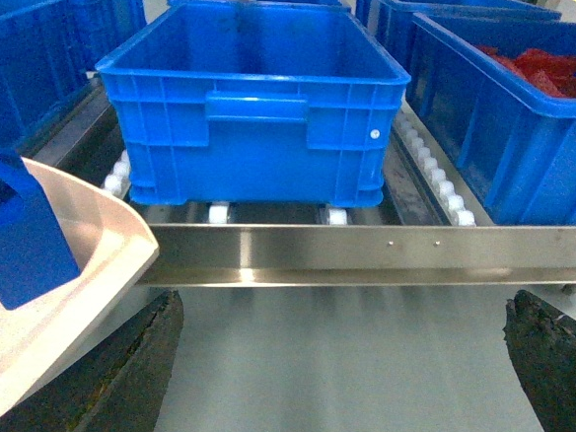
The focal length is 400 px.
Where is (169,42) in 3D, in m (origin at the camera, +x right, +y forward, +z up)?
(-0.188, 0.627, 0.274)

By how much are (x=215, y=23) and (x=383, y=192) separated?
0.46 meters

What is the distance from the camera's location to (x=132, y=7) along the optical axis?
1.03m

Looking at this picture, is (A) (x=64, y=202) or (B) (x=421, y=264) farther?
(B) (x=421, y=264)

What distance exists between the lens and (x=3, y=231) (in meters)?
0.22

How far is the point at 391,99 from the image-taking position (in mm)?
411

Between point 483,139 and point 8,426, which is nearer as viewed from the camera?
point 8,426

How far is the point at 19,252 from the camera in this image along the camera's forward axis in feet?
0.76

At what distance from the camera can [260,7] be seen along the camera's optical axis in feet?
2.39

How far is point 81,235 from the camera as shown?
0.946ft

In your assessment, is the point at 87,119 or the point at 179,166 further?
the point at 87,119

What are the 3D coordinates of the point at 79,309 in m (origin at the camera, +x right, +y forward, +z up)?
(-0.125, 0.238, -0.056)

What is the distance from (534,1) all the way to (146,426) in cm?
123.7

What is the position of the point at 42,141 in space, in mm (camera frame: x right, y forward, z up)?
(-385, 628, 117)

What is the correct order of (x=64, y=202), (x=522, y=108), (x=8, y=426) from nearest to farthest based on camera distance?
(x=8, y=426) → (x=64, y=202) → (x=522, y=108)

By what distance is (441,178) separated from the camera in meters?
0.52

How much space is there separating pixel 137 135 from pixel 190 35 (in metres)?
0.40

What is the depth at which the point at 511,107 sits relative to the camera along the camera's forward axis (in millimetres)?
443

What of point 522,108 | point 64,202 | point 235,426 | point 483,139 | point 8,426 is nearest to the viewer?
point 8,426

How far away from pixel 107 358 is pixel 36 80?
2.338 ft

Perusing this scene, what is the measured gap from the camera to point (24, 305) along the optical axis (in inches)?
9.87

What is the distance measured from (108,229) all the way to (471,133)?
494 mm

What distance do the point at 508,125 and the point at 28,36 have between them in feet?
2.28
